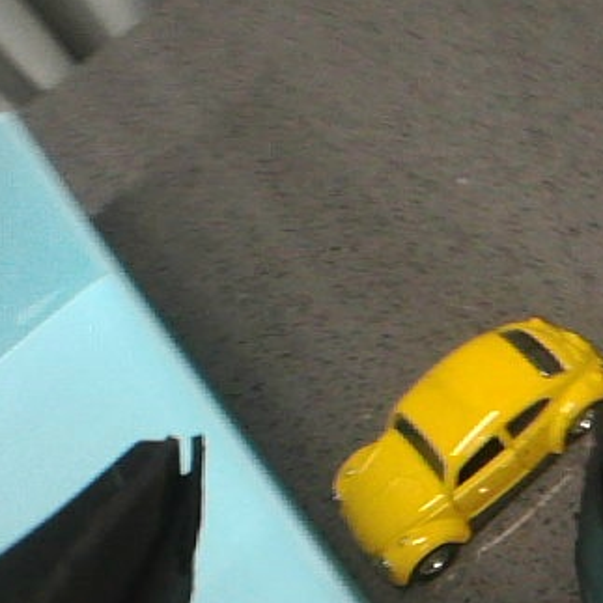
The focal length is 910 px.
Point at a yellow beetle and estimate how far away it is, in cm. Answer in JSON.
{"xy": [525, 387], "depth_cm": 29.5}
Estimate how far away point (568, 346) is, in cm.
31.3
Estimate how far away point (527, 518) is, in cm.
30.8
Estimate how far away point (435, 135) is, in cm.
43.1
